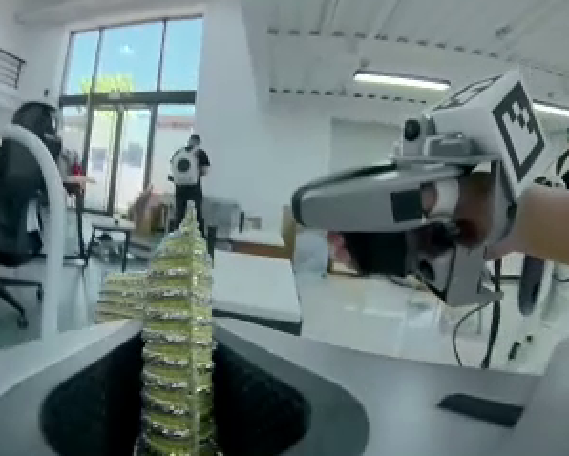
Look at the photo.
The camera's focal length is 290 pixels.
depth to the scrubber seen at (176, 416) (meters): 0.08
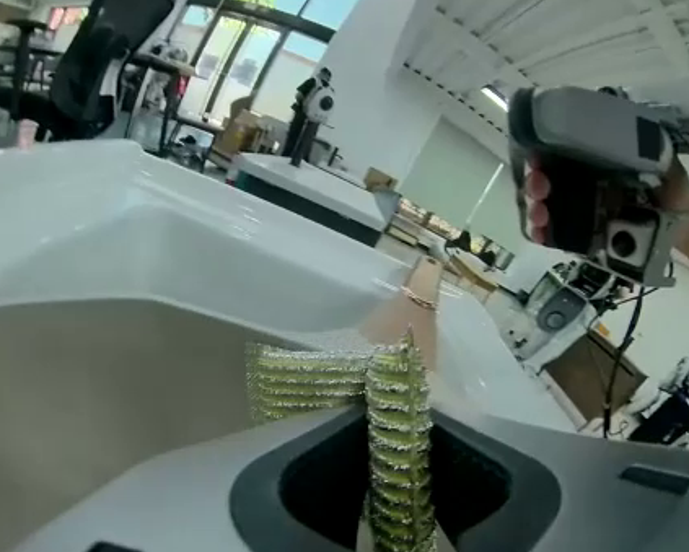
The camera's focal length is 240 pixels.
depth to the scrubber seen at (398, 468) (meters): 0.07
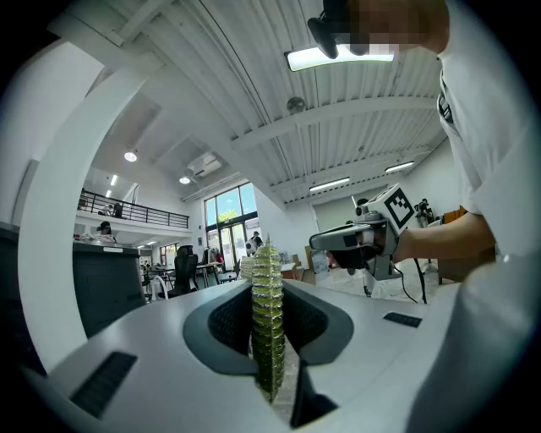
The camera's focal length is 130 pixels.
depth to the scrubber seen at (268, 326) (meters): 0.08
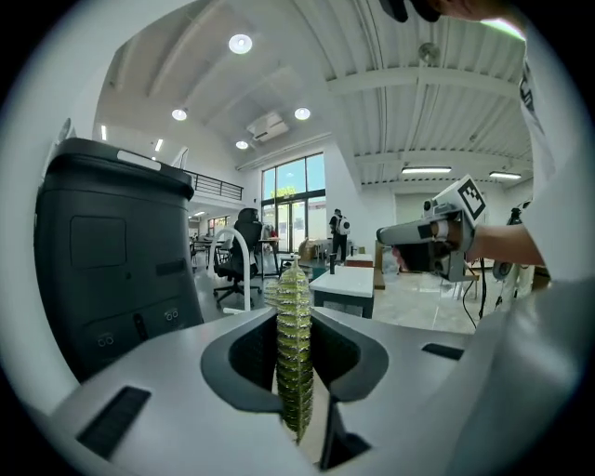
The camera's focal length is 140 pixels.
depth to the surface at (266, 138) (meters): 4.97
